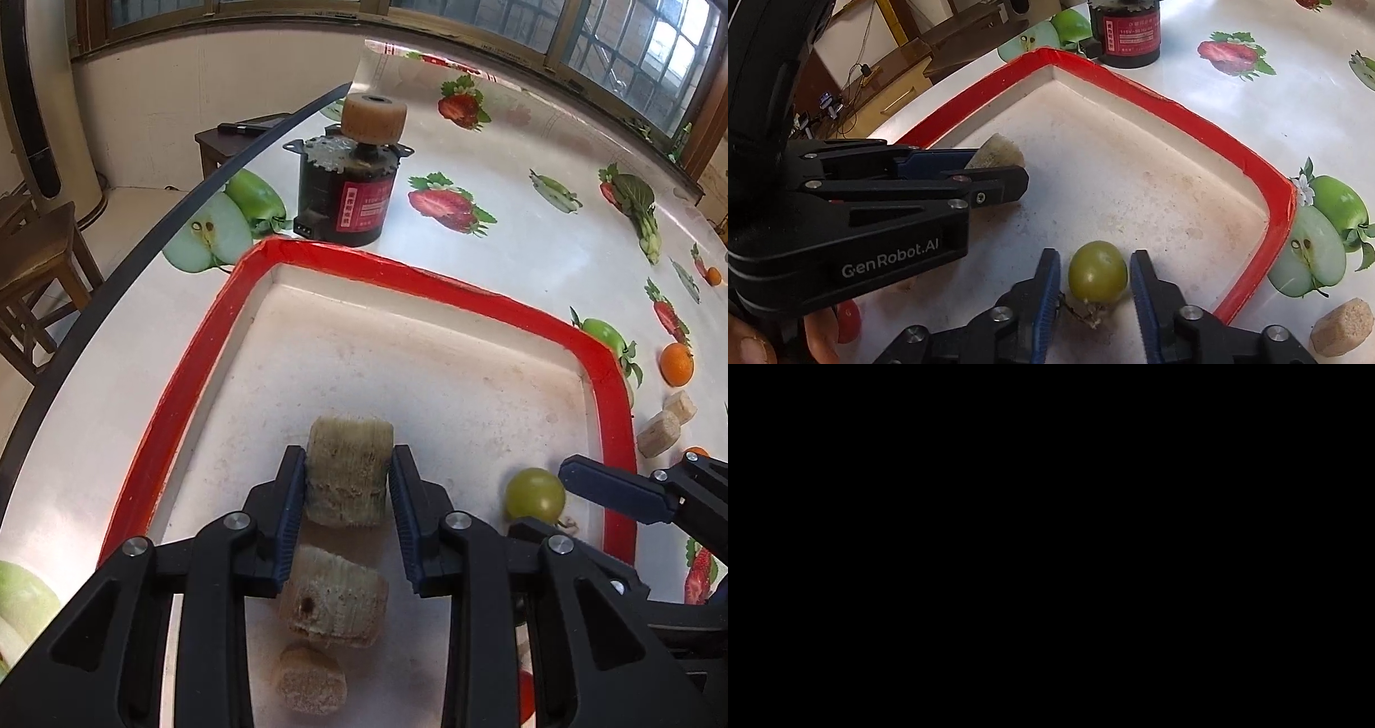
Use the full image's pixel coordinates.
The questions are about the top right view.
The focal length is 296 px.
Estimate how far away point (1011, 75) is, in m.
0.207
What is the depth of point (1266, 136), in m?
0.172
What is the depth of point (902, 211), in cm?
7.5
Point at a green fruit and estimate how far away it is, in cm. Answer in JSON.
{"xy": [1098, 278], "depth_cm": 11.2}
